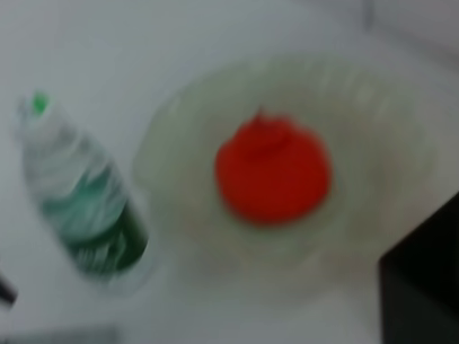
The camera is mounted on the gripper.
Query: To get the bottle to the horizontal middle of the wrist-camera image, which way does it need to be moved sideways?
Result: right
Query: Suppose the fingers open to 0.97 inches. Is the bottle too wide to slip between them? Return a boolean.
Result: true
